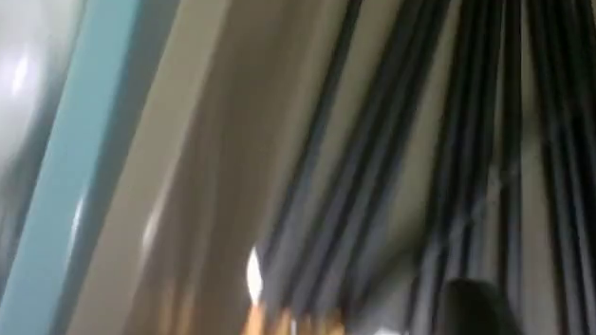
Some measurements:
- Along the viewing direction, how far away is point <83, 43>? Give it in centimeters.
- Its depth is about 22.5 centimeters.
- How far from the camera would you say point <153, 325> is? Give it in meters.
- It's roughly 0.218 meters from the lens.
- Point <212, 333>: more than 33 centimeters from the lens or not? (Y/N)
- N
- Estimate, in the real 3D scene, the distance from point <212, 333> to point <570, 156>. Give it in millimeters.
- 131 millimeters
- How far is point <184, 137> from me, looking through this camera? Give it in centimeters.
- It's roughly 21.0 centimeters from the lens.
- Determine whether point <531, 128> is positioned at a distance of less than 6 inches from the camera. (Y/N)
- N
